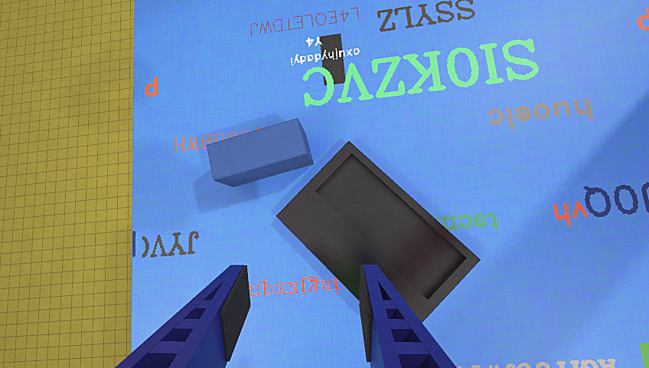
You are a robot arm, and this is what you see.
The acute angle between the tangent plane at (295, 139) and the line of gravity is 90 deg.
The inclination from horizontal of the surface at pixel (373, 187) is 0 deg.
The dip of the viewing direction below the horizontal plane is 80 deg.
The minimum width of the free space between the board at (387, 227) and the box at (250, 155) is 0.8cm.
